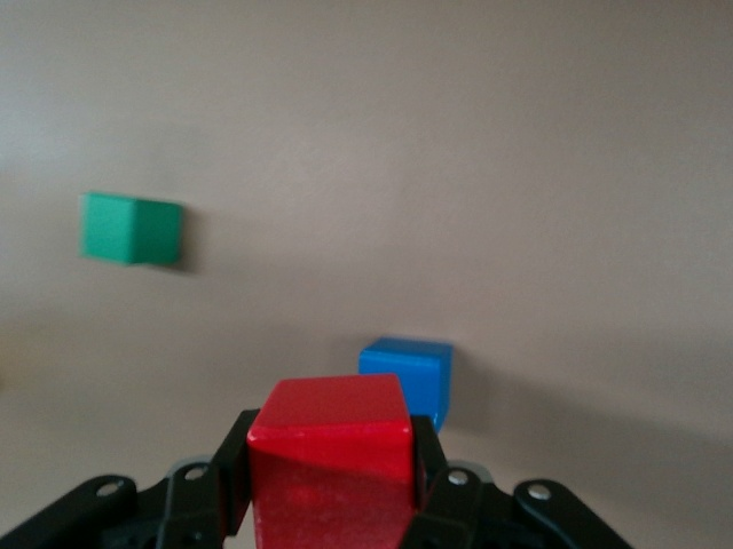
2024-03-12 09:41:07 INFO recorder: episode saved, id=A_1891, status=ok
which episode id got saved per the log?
The saved episode id is A_1891.
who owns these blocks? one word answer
Unknown
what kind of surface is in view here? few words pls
plain, smooth greyish-beige surface
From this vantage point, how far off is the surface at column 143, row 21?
36 centimetres
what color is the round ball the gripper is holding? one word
Cube
